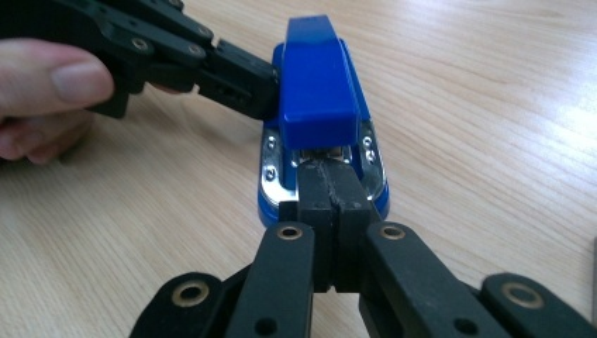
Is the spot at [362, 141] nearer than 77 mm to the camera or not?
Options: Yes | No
No
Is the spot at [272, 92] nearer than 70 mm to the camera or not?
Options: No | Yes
No
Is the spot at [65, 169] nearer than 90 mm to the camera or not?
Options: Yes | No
No
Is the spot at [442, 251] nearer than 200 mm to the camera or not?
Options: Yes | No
Yes
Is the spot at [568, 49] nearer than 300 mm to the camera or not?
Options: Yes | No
Yes
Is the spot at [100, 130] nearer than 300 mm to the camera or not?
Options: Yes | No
Yes
